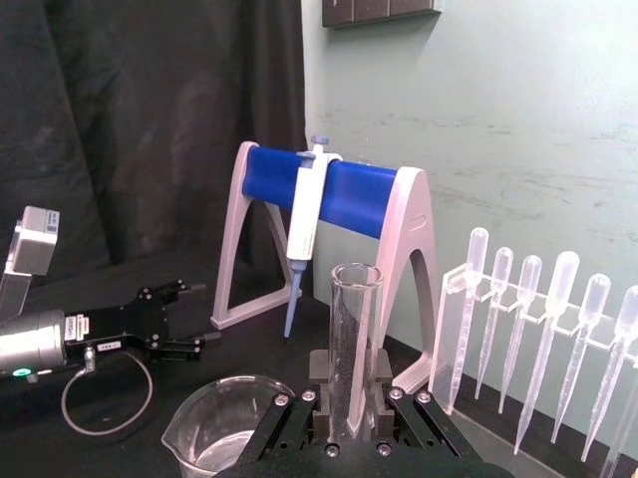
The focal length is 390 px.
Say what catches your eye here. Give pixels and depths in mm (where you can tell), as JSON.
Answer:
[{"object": "tube", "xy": [353, 328], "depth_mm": 133}, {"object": "beaker", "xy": [220, 423]}]

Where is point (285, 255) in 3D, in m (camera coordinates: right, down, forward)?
(-0.056, 0.027, 0.667)

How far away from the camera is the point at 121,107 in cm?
73.6

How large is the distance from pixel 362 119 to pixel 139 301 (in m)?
0.630

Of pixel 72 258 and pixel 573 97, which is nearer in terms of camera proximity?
pixel 573 97

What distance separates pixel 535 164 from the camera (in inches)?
25.77

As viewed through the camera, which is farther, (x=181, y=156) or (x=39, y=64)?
(x=181, y=156)

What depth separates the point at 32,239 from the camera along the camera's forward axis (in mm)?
296

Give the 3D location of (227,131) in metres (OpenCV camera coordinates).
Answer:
(-0.202, -0.241, 0.874)

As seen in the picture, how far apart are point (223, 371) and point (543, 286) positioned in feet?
1.838

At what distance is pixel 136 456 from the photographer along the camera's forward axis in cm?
39.7

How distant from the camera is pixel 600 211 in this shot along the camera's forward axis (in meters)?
0.608

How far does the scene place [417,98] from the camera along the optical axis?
0.771 meters

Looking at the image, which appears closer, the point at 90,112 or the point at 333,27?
the point at 90,112

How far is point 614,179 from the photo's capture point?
1.914 feet

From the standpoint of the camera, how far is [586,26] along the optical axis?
55.6cm

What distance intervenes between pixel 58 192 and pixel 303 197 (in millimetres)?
523

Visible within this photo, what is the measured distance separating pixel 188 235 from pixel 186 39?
41.2 centimetres
